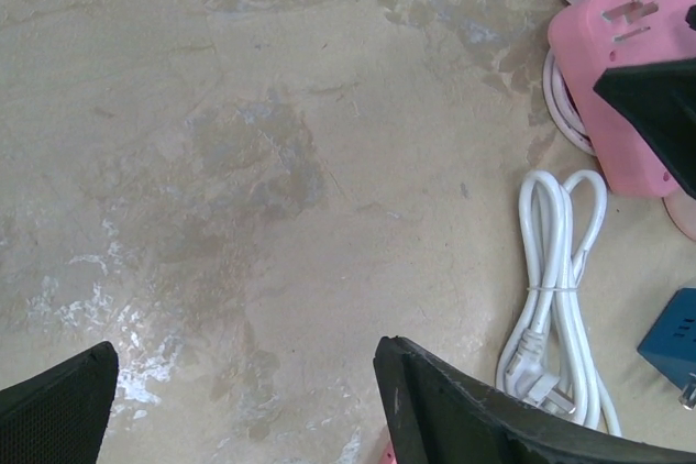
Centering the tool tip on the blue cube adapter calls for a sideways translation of 284 millimetres to the right.
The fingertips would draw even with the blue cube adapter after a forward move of 90 millimetres.
